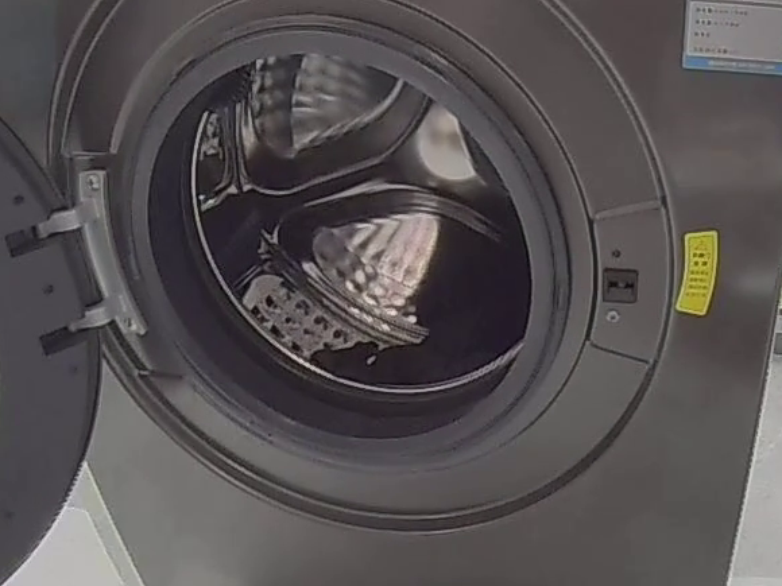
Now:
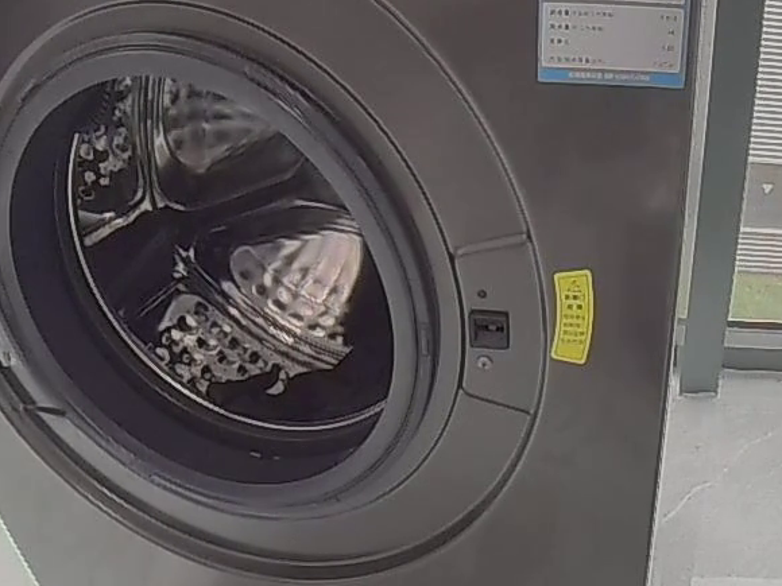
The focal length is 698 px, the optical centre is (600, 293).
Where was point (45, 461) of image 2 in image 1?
[158, 425]
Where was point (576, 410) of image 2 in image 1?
[691, 360]
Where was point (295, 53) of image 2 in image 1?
[460, 37]
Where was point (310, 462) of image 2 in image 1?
[428, 419]
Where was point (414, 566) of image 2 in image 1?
[525, 513]
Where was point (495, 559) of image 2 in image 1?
[603, 503]
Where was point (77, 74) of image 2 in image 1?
[240, 50]
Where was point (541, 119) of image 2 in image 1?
[679, 100]
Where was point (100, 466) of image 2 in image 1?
[213, 429]
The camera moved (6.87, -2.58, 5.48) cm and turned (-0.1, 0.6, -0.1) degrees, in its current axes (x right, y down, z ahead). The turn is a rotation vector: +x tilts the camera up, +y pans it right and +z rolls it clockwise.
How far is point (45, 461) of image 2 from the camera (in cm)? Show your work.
Match in image 1: (158, 425)
Lens distortion: too large to triangulate
Estimated depth ≈ 46.8 cm
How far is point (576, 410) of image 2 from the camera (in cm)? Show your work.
Match in image 1: (691, 360)
Lens distortion: small
Without the rotation = (691, 360) rotated by (0.1, -0.6, 0.1) degrees = (683, 359)
Parallax in x = 683 - 576 = 107 px
Pixels from centre = 683 - 600 = 83 px
Depth = (focal length * move right - pixels from centre * move ahead) / parallax = (698 * 6.87 - 83 * 5.48) / 107 = (4795.26 - 454.84) / 107 = 4340.42 / 107 = 40.6 cm
